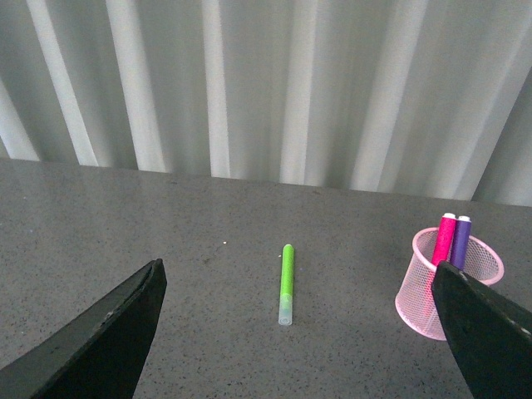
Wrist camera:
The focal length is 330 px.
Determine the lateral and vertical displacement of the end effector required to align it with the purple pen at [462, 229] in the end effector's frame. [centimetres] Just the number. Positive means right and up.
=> 20.3, -13.1
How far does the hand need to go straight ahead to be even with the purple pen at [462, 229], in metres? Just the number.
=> 0.216
